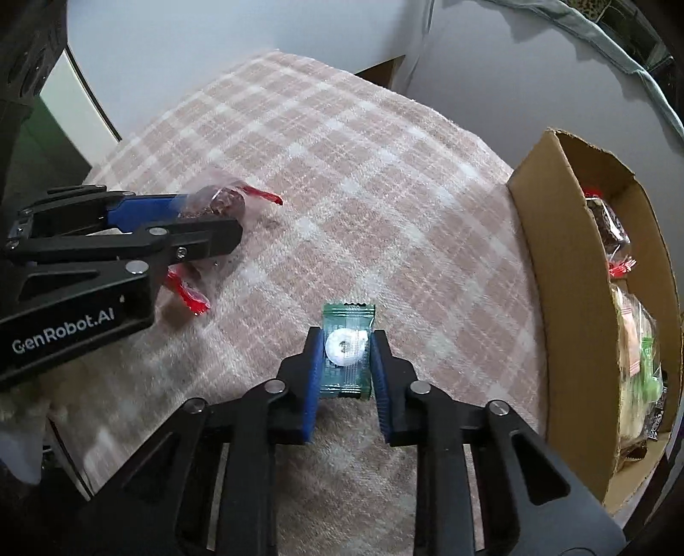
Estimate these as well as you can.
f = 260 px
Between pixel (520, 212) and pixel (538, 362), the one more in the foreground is pixel (538, 362).
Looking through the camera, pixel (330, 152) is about 16.2 cm away.
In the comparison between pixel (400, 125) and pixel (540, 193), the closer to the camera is pixel (540, 193).
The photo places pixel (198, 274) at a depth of 12.4 cm.
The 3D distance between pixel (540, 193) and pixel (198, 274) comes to 21.2 cm.
